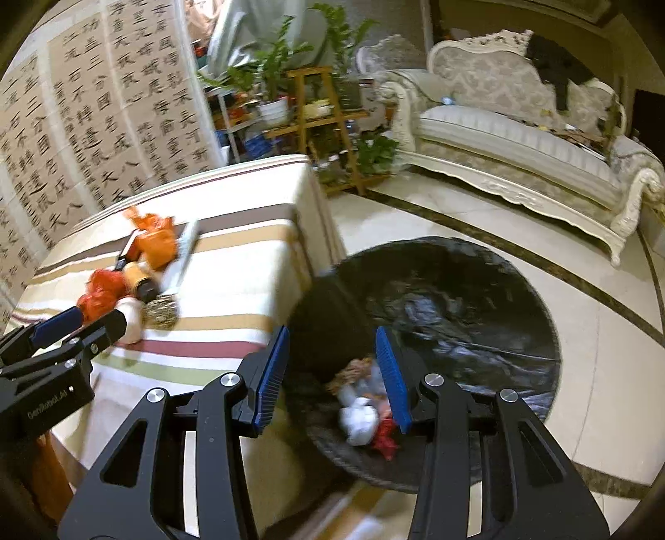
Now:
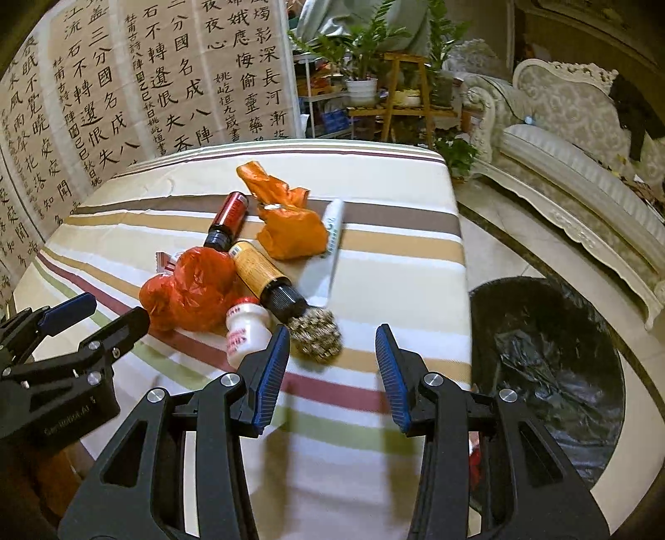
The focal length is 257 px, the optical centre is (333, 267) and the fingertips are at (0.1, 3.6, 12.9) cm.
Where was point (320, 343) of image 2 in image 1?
[161, 315]
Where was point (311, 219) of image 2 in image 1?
[161, 236]
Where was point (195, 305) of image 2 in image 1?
[98, 304]
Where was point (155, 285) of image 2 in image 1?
[81, 301]
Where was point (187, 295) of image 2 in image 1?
[93, 298]
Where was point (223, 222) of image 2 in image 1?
[126, 253]
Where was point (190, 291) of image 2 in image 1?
[95, 296]
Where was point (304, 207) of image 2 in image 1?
[163, 229]
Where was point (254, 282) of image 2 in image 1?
[132, 285]
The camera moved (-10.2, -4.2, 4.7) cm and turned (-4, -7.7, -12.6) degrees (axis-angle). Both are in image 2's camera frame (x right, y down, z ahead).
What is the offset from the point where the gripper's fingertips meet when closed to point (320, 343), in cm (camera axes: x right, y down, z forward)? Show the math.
Same point in image 1: (161, 315)
Lens distortion: too large to triangulate
Depth by eye: about 13.2 cm
Right of the camera = (x - centre x) * depth / focal length = (320 - 333) * 13.2 / 257 = -0.7 cm
Down from the camera = (y - centre y) * depth / focal length = (343 - 267) * 13.2 / 257 = 3.9 cm
From the fingertips = (right, down, depth) - fingertips = (-0.7, 3.9, 13.2) - (0.1, 3.6, 12.9) = (-0.8, 0.3, 0.3) cm
Between the fingers? yes
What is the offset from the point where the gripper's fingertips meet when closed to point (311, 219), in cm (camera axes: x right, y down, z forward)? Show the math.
Same point in image 1: (161, 236)
Lens distortion: too large to triangulate
Depth by eye: about 16.2 cm
Right of the camera = (x - centre x) * depth / focal length = (311 - 333) * 16.2 / 257 = -1.4 cm
Down from the camera = (y - centre y) * depth / focal length = (219 - 267) * 16.2 / 257 = -3.0 cm
From the fingertips = (right, down, depth) - fingertips = (-1.4, -3.0, 16.2) - (0.1, 3.6, 12.9) = (-1.5, -6.6, 3.3) cm
Between the fingers? no
